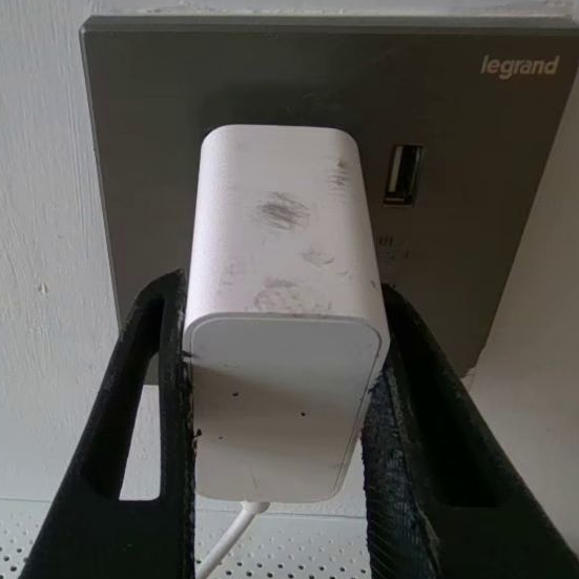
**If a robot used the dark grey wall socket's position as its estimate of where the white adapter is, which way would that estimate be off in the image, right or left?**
right

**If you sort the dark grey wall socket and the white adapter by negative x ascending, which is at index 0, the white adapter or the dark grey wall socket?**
the dark grey wall socket

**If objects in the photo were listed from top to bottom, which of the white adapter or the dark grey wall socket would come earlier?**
the dark grey wall socket

